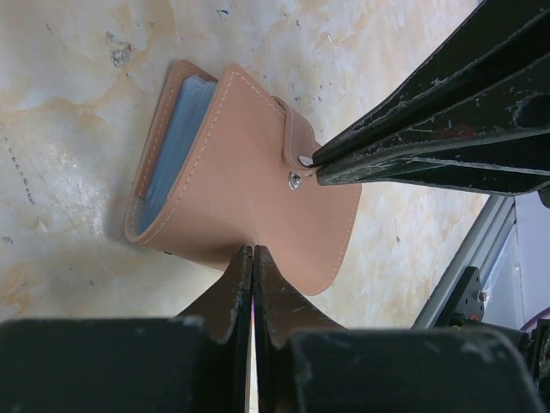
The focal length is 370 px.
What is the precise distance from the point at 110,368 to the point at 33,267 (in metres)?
0.105

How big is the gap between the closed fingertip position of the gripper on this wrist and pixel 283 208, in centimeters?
2.5

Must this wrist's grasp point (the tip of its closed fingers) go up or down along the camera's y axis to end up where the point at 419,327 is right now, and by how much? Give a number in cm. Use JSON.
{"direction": "down", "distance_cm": 8.9}

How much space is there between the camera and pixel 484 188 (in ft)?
0.483

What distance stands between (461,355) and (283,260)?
0.135 m

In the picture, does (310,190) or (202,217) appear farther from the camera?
(310,190)

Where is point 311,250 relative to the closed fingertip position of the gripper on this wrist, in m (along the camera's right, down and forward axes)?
(0.026, 0.002, 0.030)

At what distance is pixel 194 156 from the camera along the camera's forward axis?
5.00 inches

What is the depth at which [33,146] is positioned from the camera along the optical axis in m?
0.112

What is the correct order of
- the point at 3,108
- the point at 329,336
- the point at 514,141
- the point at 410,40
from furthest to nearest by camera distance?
the point at 410,40, the point at 514,141, the point at 3,108, the point at 329,336

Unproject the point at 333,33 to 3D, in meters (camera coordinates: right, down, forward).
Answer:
(0.035, -0.106, 0.230)

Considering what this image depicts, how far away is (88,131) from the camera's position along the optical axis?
0.125 m

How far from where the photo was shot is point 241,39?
0.574 feet

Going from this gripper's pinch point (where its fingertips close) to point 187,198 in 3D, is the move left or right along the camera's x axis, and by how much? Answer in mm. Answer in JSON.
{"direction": "left", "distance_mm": 21}

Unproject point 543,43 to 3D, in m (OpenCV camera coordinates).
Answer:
(0.066, -0.040, 0.095)

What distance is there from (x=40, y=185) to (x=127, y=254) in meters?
0.039

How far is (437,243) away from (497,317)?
0.785 feet

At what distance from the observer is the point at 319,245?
18.2 centimetres

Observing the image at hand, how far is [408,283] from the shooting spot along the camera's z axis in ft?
1.059

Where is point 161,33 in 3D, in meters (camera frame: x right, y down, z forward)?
(-0.045, -0.069, 0.144)

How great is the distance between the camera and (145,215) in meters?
0.137

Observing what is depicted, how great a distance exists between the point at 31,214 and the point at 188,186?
50 mm

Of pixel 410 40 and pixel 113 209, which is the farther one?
pixel 410 40

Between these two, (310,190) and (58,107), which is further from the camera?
(310,190)

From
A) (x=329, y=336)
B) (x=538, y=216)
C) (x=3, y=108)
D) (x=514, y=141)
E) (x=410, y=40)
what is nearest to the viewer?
(x=329, y=336)

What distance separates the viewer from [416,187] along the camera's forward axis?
326 millimetres

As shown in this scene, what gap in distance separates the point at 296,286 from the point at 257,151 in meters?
0.069
